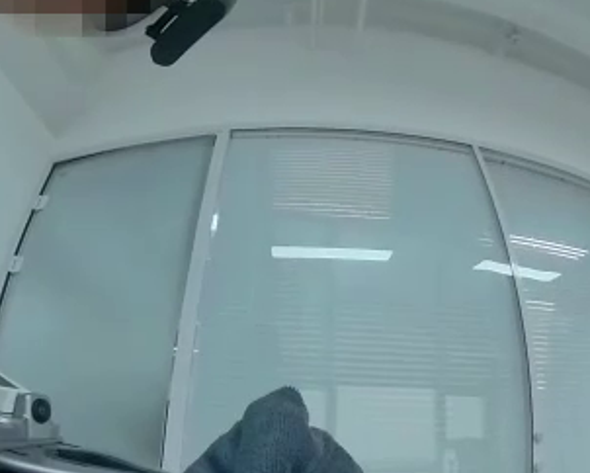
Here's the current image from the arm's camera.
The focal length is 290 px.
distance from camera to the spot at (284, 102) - 56.9 inches
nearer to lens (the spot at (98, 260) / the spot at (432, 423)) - the spot at (432, 423)
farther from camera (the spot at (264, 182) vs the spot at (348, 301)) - the spot at (264, 182)
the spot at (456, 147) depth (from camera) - 51.9 inches
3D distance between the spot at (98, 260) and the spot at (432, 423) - 49.9 inches
